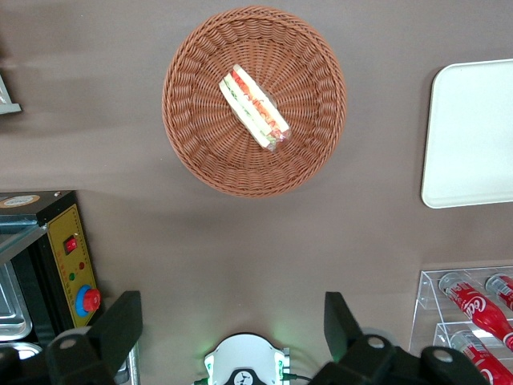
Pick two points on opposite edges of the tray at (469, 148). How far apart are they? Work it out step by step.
Real span ≈ 26.5 cm
Edges: (467, 63), (467, 204)
Span in the image = 204 − 63 = 141 px
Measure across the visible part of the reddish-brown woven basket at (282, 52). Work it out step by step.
Real span ≈ 28.6 cm
Edges: (163, 101), (345, 101)
Span in the image = 345 − 163 = 182 px
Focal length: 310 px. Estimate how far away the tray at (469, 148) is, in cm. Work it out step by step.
Depth = focal length × real span ÷ span in the image = 310 × 26.5 ÷ 141 = 58.3 cm
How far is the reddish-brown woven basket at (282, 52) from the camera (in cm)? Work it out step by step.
Depth = focal length × real span ÷ span in the image = 310 × 28.6 ÷ 182 = 48.7 cm
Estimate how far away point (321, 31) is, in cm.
50.8
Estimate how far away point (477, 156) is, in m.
0.588
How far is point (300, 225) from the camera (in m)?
0.628
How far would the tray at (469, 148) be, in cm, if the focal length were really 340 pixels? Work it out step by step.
Depth = focal length × real span ÷ span in the image = 340 × 26.5 ÷ 141 = 63.9 cm
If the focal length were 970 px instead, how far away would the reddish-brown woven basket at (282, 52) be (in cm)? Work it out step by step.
Depth = focal length × real span ÷ span in the image = 970 × 28.6 ÷ 182 = 152.4 cm
